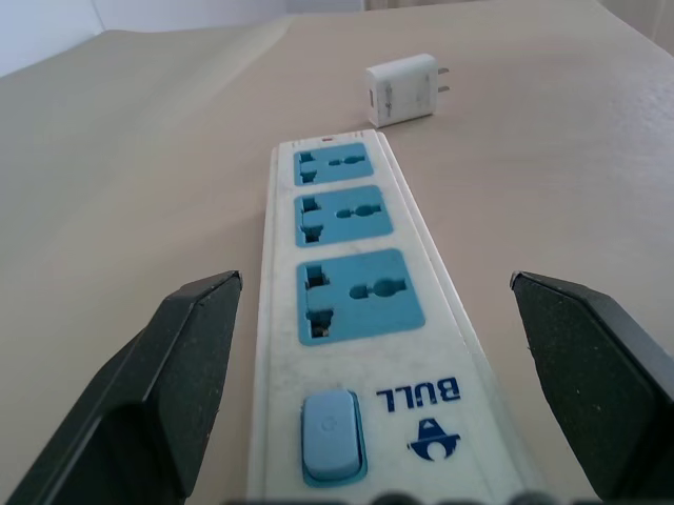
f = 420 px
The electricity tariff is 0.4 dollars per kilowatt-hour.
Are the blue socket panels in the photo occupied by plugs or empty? Empty
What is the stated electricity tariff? 0.4 dollars per kilowatt-hour
Distance of the white charger at x=402, y=88 from the lens (cm)? Tell me briefly. Roughly 25.8 centimeters from the viewpoint.
What distance separates the white charger at x=402, y=88 from the point at x=537, y=177 (cm)? Tell me briefly. 10.2 centimeters
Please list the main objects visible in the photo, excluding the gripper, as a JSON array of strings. ["white power strip", "white charger", "beige tabletop"]
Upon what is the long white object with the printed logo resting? On a beige tabletop
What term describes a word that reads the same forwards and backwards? Such a word is called a palindrome.
